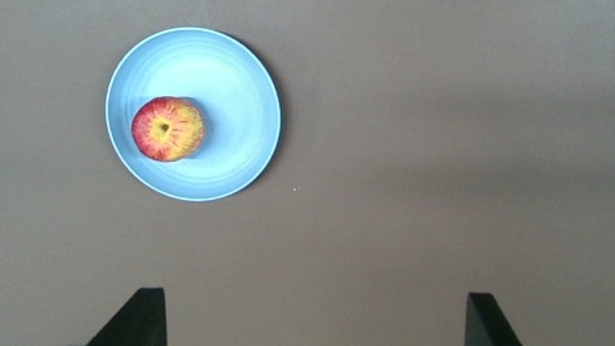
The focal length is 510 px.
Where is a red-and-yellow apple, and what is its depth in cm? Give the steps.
Position in the image: (167, 126)
Edge pixels: (132, 128), (204, 128)
Size in pixels = 204 - 132 = 72 px
Physical size ≈ 7.5 cm
Distance = focal length · physical size / size in pixels = 510 · 7.5 / 72 = 53.1 cm
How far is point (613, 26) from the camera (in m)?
0.578
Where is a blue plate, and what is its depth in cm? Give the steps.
Position in the image: (200, 65)
Edge pixels: (106, 114), (279, 114)
Size in pixels = 279 - 106 = 173 px
Physical size ≈ 19.8 cm
Distance = focal length · physical size / size in pixels = 510 · 19.8 / 173 = 58.4 cm
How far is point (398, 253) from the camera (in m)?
0.626
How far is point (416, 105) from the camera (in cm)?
59.4
